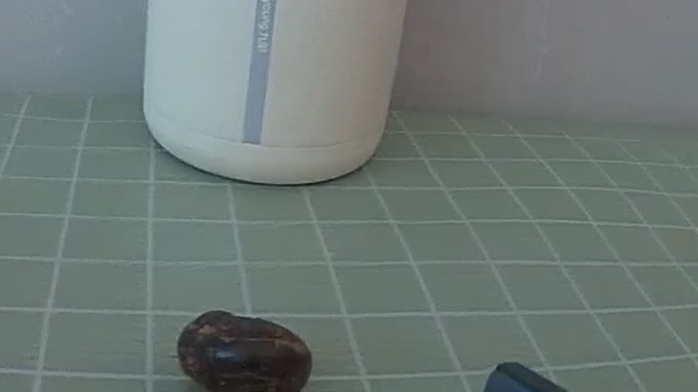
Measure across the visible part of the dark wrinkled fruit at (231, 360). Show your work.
True span ≈ 4.1 cm
Opposite edges: (177, 350), (309, 376)
Span in pixels = sqrt((309 - 177)^2 + (376 - 350)^2) = 135 px
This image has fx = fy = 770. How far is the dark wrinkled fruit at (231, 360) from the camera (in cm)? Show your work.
Depth = focal length * true span / span in pixels = 770 * 4.1 / 135 = 23.4 cm
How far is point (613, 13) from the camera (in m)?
0.475
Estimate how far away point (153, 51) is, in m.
0.376
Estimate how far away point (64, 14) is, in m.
0.458
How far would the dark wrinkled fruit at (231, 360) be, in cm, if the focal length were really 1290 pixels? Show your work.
Depth = focal length * true span / span in pixels = 1290 * 4.1 / 135 = 39.2 cm
